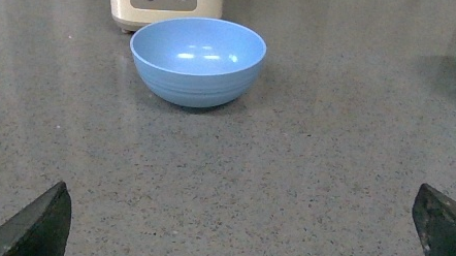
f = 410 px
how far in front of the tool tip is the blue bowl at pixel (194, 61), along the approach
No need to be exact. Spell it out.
thirty-five centimetres

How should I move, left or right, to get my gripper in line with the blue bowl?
left

